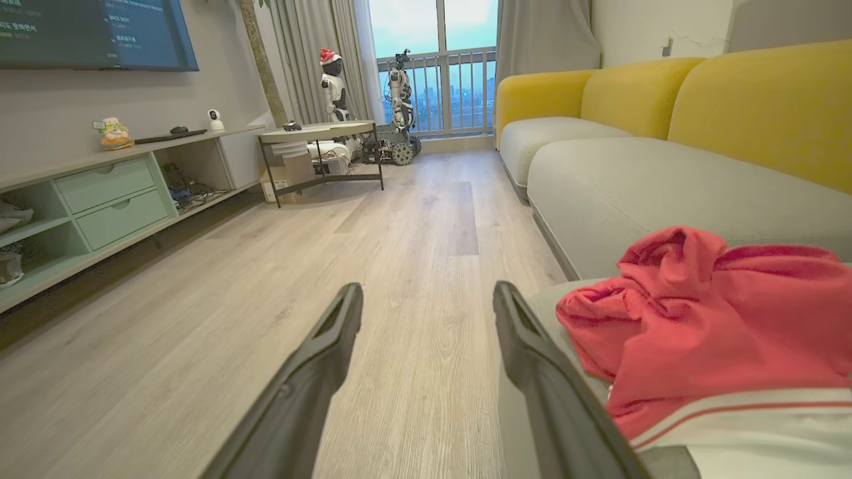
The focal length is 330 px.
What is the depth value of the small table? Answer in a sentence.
The distance from the camera to the small table is 2.01m.
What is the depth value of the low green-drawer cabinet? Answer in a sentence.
The distance from the camera to the low green-drawer cabinet is 1.28m.
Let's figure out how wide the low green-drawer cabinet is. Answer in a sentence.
From the image, the width of the low green-drawer cabinet is estimated at 0.14m.
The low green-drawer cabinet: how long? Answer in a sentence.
Measured along its longest side, the low green-drawer cabinet is about 0.34m.
